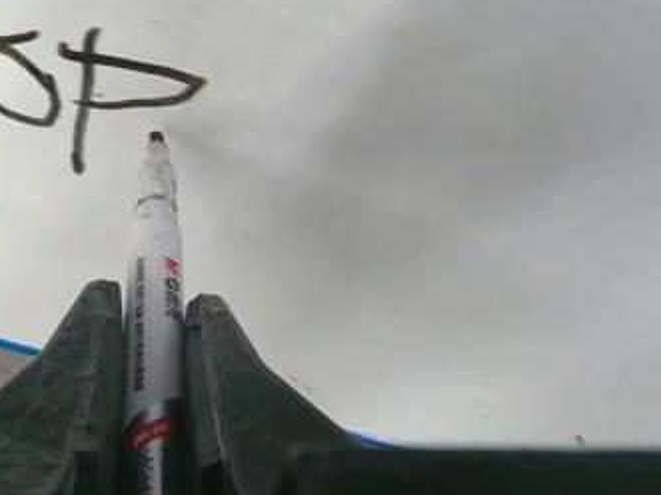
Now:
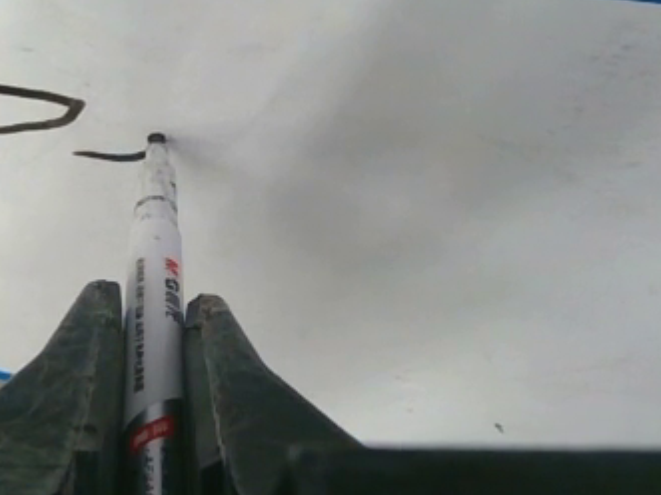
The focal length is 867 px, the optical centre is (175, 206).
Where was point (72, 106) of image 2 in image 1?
[192, 84]
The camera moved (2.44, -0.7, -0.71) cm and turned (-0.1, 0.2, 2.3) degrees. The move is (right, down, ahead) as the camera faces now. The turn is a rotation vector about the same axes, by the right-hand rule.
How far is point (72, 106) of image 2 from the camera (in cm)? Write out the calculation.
In image 1: (192, 84)
Lens distortion: small
With the camera's turn undone = (192, 84) rotated by (0.1, -0.2, -2.3) degrees = (184, 82)
Parallax in x = 184 - 72 = 112 px
Pixels from centre = 184 - 175 = 9 px
Depth = (focal length * move right - pixels from centre * move ahead) / parallax = (867 * 2.44 - 9 * (-0.71)) / 112 = (2115.48 - (-6.39)) / 112 = 2121.87 / 112 = 18.9 cm
